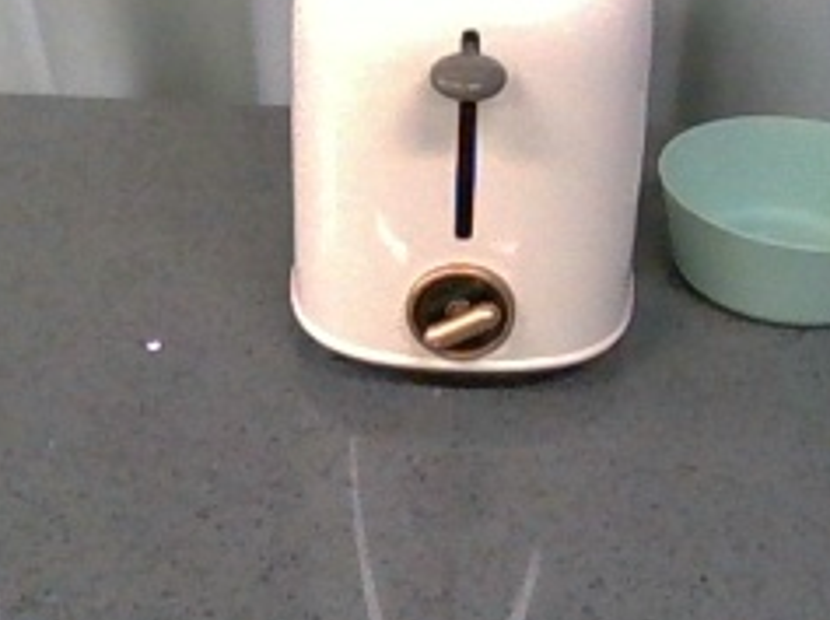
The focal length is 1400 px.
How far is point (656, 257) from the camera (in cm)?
63.3
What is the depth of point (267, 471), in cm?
49.8
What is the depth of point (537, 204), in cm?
48.5
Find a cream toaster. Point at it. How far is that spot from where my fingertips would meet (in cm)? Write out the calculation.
Where the fingertips would meet: at (534, 594), depth ≈ 10.2 cm
Cream toaster: at (464, 68), depth ≈ 44.1 cm
Forward = object depth − fingertip depth = 44.1 − 10.2 = 33.9 cm
Right of the fingertips ≈ 0.7 cm
Down from the fingertips ≈ -9.4 cm
Straight-line distance = √(forward² + right² + down²) = √(33.9² + 0.7² + (-9.4)²) = 35.2 cm
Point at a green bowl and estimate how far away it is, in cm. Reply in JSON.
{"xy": [807, 218], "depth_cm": 64.9}
